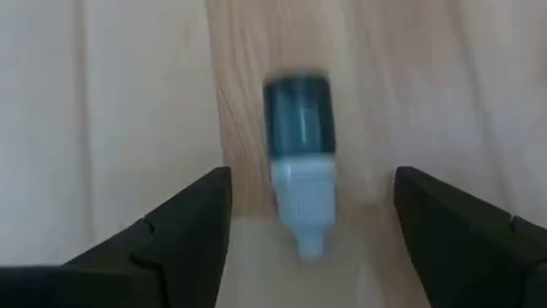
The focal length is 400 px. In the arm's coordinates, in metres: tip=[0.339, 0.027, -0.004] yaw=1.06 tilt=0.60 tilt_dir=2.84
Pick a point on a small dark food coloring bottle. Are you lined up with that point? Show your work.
Small dark food coloring bottle: at (299, 124)
Going straight down, the gripper lands at: (314, 181)
Offset right in the picture ≈ -0.003 m
Offset up in the picture ≈ 0.014 m
Picture right, in the arm's axes = (cos(yaw), sin(yaw)) = (cos(1.06), sin(1.06)) = (0.489, 0.872)
Picture up, in the arm's axes = (-sin(yaw), cos(yaw)) = (-0.872, 0.489)
Move = offset right × picture right + offset up × picture up = -0.003 × (0.489, 0.872) + 0.014 × (-0.872, 0.489) = (-0.014, 0.004) m
Goal = tip + move = (0.339, 0.027) + (-0.014, 0.004) = (0.325, 0.031) m
Distance to move = √((-0.014)² + 0.004²) = 0.015 m
Lined up (within 0.02 m)? 0.015 < 0.02, so yes
